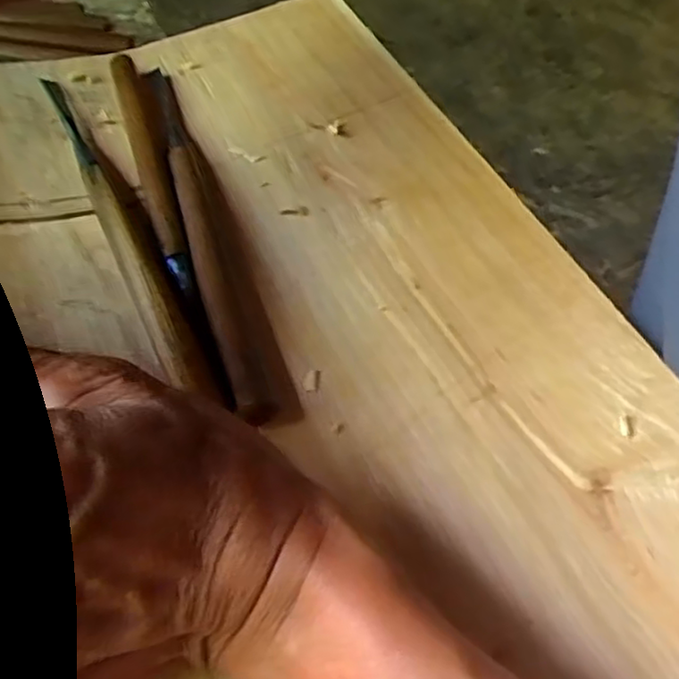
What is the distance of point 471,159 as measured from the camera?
1.254 feet

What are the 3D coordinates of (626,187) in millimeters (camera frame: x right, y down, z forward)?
(566, -300, 1377)

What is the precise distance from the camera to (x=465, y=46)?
162.4 cm

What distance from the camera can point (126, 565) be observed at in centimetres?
17.2

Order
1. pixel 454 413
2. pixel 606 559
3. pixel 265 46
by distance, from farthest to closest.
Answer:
pixel 265 46
pixel 454 413
pixel 606 559

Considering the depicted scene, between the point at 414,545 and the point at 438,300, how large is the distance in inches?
4.54

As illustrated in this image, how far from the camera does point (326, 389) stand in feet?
0.981

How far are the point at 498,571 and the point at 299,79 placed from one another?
0.306m

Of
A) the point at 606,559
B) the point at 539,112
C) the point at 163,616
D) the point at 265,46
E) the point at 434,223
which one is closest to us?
the point at 163,616

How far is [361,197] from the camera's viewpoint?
36.5 centimetres

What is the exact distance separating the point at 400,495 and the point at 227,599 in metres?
0.102

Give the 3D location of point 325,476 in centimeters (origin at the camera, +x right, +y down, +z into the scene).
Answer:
(-0.6, 5.4, 27.7)

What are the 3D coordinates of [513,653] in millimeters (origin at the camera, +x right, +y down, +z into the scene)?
(60, 108, 241)

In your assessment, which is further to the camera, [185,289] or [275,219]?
[275,219]

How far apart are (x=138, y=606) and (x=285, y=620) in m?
0.039

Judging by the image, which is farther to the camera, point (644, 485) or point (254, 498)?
point (644, 485)

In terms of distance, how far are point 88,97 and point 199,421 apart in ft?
0.944

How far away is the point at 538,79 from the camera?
1.603 metres

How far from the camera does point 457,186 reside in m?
0.370

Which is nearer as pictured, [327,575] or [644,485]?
[327,575]

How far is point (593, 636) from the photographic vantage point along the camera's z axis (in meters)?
0.243

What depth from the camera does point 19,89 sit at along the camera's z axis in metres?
0.395

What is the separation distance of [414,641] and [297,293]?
0.183 meters
